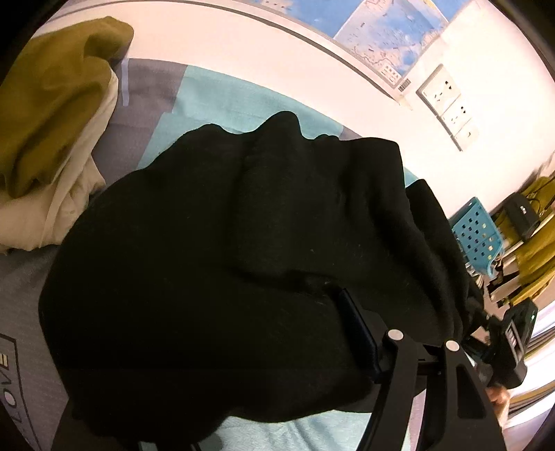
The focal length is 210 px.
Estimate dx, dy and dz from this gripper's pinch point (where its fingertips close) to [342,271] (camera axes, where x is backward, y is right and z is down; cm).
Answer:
(-0.1, 4.1, -1.3)

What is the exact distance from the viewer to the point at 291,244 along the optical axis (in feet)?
0.403

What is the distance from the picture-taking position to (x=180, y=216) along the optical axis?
0.105 meters

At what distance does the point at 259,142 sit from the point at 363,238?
107 mm

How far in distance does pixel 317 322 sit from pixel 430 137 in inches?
18.37

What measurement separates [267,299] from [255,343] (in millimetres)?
22

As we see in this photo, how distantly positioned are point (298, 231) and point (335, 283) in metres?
0.039

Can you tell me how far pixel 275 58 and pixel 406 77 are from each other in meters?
0.221

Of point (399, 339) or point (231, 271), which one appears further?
point (231, 271)

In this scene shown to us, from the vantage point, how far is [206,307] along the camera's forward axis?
0.274 ft

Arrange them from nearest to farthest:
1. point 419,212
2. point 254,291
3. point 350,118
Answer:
1. point 254,291
2. point 419,212
3. point 350,118

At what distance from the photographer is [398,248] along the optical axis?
0.145 m

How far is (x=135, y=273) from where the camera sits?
0.254 feet

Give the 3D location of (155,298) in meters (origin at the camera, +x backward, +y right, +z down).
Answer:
(-0.076, -0.052, 0.026)

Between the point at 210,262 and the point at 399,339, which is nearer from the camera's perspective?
the point at 399,339

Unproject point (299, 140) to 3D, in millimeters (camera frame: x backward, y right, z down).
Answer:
(-161, 17, -81)

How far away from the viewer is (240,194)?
12.3 cm

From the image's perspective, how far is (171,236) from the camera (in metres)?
0.097

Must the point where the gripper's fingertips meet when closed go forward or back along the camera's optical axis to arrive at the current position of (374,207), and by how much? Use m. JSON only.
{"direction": "forward", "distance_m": 0.024}

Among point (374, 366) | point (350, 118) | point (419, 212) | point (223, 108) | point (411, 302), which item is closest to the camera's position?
point (374, 366)

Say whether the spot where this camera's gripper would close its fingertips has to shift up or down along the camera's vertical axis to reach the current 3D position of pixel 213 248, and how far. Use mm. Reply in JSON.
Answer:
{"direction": "up", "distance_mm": 30}

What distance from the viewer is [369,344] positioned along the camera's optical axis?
73 millimetres

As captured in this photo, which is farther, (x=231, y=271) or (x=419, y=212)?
(x=419, y=212)

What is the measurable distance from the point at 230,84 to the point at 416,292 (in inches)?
12.48

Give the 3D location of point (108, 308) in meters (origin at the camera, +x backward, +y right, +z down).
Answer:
(-0.064, -0.071, 0.029)

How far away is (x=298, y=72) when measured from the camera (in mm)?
239

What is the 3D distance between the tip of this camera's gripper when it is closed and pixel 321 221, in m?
0.056
